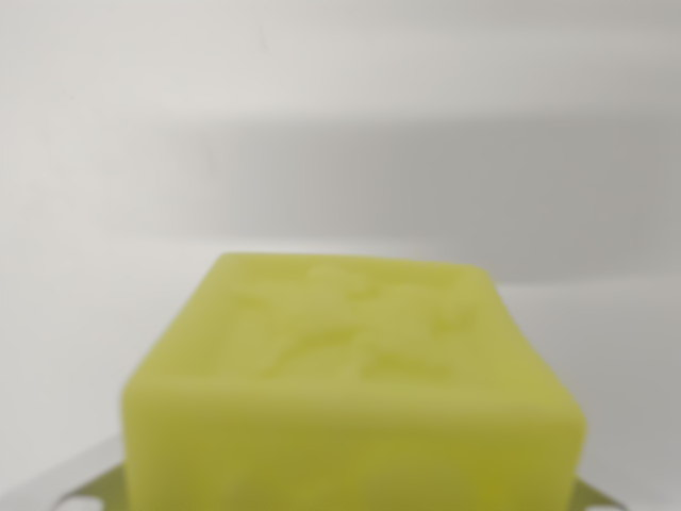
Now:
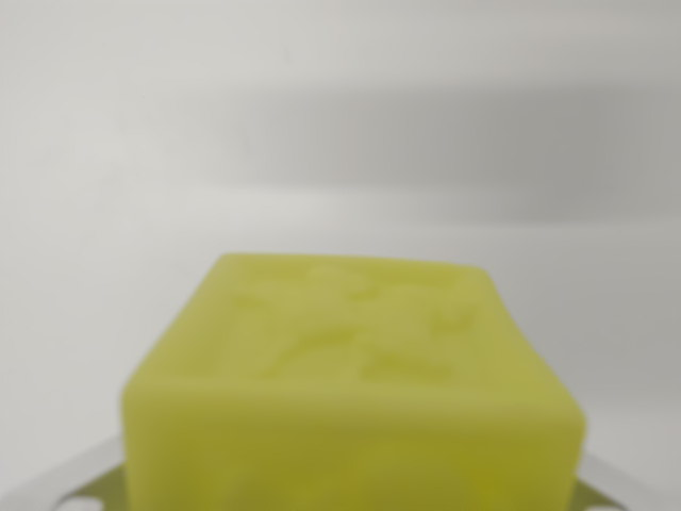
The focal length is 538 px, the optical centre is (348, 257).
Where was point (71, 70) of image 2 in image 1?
out of view
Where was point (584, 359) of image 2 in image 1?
[651, 433]
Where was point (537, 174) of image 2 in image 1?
[599, 199]
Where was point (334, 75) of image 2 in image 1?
[329, 68]
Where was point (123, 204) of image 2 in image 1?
[52, 240]
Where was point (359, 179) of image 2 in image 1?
[362, 206]
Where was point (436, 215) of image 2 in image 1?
[464, 253]
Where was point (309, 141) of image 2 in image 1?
[295, 156]
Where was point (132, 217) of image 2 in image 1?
[64, 256]
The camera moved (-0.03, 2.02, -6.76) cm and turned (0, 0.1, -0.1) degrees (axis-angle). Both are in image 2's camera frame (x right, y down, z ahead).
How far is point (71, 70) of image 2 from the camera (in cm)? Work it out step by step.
Match in image 1: out of view, so can't triangulate
Depth ≈ 26.2 cm
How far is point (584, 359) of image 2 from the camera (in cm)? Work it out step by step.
Match in image 1: (651, 433)
Lens distortion: small
Corrected for the turn = (651, 433) rotated by (0, -0.1, 0.1) degrees = (649, 433)
Parallax in y = 433 - 359 = 74 px
Pixels from centre = 433 - 257 = 176 px
Depth = (focal length × move down - pixels from centre × move ahead) / parallax = (538 × 2.02 - 176 × (-6.76)) / 74 = (1086.76 - (-1189.76)) / 74 = 2276.52 / 74 = 30.8 cm
